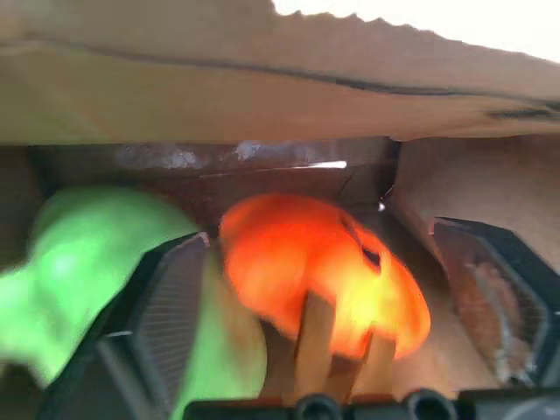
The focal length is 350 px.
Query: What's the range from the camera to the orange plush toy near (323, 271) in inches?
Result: 5.4 in.
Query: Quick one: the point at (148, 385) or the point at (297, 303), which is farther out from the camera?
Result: The point at (297, 303).
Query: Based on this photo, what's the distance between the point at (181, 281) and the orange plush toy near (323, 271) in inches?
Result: 2.7 in.
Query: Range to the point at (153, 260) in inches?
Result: 3.3 in.
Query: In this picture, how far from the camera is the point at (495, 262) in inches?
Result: 2.9 in.
